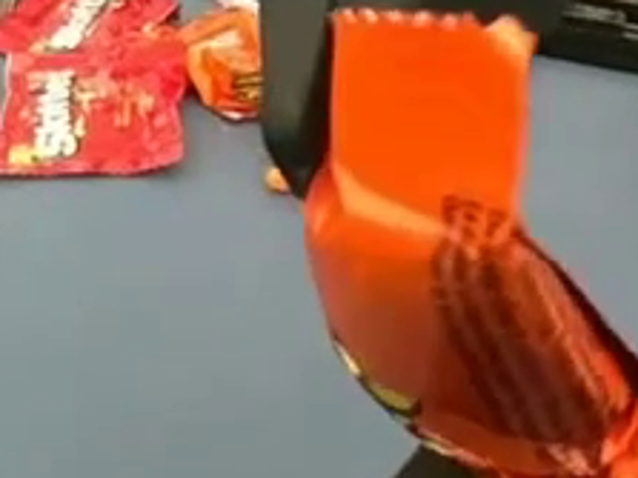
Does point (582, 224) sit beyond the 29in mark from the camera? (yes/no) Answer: no
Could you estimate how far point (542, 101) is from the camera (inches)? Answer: approx. 17.4in
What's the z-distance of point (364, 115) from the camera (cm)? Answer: approx. 7.2cm
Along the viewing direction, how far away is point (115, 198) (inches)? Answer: approx. 14.4in
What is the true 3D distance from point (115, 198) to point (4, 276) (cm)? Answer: approx. 5.5cm
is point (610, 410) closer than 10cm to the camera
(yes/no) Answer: yes
